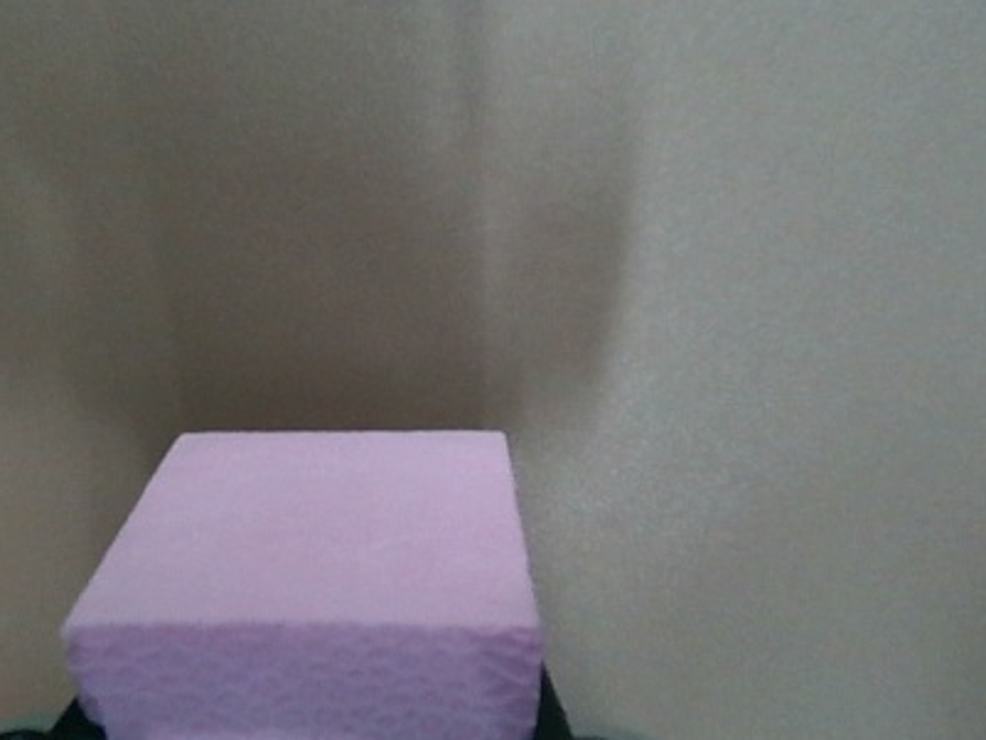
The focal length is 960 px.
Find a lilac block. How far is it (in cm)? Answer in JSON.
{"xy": [303, 637], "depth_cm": 11.4}
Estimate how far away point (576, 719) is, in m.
0.207
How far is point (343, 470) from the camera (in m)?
0.155
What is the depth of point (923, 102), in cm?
16.9
